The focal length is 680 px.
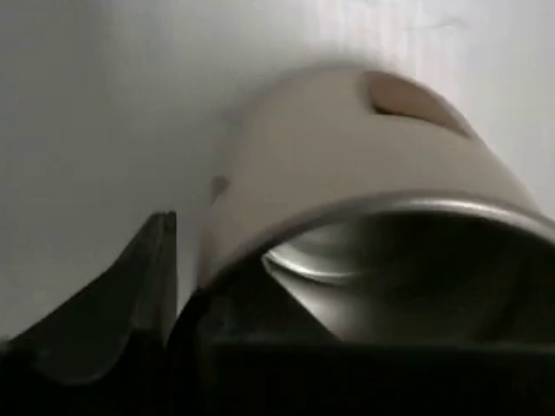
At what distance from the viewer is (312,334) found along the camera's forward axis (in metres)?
0.08

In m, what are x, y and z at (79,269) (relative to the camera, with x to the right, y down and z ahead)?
(-0.057, 0.018, 0.190)

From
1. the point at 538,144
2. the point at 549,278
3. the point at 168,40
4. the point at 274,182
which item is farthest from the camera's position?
the point at 538,144

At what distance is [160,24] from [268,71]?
0.101ft

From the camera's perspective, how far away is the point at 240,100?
179mm

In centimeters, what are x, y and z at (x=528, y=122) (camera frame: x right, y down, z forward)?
(6.9, -2.4, 19.0)

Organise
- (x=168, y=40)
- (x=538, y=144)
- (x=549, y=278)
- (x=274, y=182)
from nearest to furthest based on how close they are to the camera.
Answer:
(x=274, y=182)
(x=549, y=278)
(x=168, y=40)
(x=538, y=144)

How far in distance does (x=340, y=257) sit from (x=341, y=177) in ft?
0.19

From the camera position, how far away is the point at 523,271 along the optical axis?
150 mm

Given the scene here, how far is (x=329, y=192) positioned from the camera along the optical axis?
0.12 m

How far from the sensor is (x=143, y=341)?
81 mm

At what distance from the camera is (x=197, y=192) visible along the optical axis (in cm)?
18.6

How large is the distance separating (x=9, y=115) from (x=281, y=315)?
11.6 cm

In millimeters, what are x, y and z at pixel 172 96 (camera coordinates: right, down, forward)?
(-28, -30, 176)

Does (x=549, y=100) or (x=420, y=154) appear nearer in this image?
(x=420, y=154)

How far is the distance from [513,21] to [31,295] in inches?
6.03

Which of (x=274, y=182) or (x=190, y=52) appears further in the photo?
(x=190, y=52)

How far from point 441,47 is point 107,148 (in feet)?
0.31

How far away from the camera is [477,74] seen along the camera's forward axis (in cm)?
18.4

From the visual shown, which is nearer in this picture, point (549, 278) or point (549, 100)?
point (549, 278)

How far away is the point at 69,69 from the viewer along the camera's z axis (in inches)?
6.72

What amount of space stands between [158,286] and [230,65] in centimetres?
8.8

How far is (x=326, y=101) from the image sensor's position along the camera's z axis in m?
0.16
